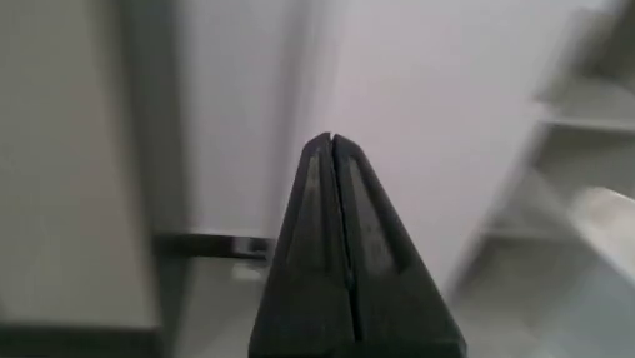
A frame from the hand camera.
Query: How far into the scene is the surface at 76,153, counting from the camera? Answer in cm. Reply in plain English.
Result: The surface at 76,153 appears at a camera distance of 53.5 cm.
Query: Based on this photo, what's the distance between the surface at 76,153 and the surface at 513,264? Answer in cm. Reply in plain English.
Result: The vector from the surface at 76,153 to the surface at 513,264 has a length of 94.9 cm.
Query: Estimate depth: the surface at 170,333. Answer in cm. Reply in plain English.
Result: From the lens, the surface at 170,333 is about 86.8 cm away.
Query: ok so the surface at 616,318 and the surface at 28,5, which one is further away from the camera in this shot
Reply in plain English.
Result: For the surface at 616,318 versus the surface at 28,5, the deeper object is the surface at 616,318.
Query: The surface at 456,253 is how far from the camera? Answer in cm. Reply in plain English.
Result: The estimated depth of the surface at 456,253 from the camera is 68.9 cm.
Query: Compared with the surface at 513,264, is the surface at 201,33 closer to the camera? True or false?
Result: True
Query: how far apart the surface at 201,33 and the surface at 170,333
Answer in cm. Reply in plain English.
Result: The distance from the surface at 201,33 to the surface at 170,333 is 62.3 cm.
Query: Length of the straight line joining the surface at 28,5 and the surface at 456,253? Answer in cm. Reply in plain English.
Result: In the real scene, the surface at 28,5 and the surface at 456,253 are separated by 67.8 cm, point to point.
